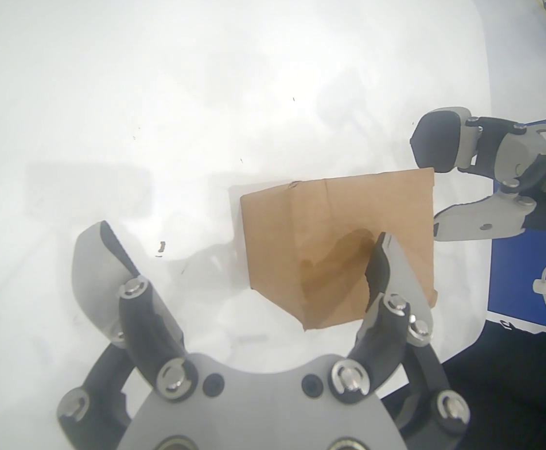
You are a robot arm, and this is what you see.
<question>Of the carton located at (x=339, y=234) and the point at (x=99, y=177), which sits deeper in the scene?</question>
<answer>point at (x=99, y=177)</answer>
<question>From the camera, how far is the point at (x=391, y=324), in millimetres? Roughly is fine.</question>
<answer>76</answer>
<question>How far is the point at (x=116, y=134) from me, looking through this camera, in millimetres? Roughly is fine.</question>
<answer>146</answer>
